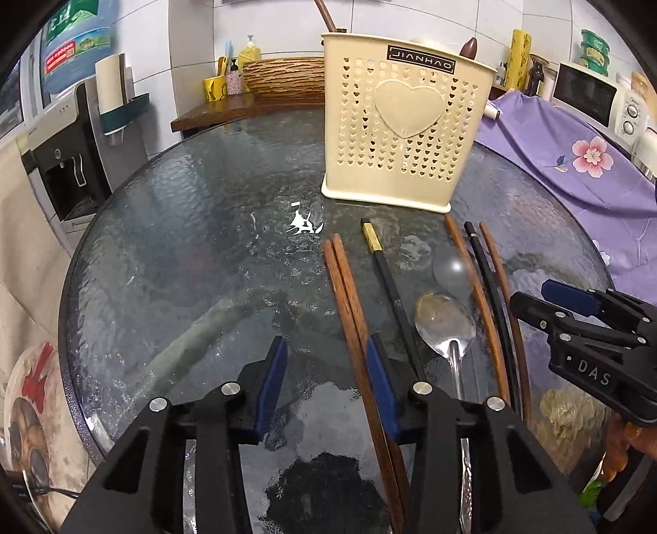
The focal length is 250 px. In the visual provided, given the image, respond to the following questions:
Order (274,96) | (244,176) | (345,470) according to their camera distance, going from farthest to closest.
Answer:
(274,96), (244,176), (345,470)

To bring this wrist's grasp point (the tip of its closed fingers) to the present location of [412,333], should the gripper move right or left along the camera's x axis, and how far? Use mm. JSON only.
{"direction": "right", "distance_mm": 52}

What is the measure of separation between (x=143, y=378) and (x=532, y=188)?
58.7 centimetres

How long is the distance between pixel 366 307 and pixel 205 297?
0.11 metres

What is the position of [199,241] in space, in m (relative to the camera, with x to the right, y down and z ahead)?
(-0.109, -0.029, 0.193)

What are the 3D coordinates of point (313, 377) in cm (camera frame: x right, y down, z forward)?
(-0.8, 5.4, 12.7)

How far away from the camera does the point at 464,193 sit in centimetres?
27.3

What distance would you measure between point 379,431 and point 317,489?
43 mm

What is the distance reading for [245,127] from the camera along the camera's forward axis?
16.52 inches

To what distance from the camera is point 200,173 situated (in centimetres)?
27.9

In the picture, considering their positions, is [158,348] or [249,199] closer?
[158,348]

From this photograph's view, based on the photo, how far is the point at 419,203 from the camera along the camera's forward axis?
230mm

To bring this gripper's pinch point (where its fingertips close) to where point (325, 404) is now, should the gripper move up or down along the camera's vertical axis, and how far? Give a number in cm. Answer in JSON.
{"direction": "down", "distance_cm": 3.1}

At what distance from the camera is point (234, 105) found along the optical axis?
24.27 inches

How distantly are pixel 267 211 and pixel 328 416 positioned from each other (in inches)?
7.00

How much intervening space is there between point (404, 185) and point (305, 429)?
0.691 feet

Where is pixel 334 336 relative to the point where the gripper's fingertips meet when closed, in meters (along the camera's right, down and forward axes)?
(0.004, 0.000, 0.014)

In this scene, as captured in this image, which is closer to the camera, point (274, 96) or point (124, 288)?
point (124, 288)

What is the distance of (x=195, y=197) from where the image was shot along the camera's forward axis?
0.24 m

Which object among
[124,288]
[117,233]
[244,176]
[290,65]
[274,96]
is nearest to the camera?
[124,288]

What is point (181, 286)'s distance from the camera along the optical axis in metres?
0.16

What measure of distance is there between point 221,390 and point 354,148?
201 millimetres

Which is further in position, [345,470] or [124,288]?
[124,288]

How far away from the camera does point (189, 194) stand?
0.806ft

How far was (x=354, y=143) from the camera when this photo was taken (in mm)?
192

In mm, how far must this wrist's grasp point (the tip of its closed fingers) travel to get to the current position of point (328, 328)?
17

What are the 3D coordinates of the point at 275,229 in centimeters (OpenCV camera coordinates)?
(-4.4, -3.9, 20.6)
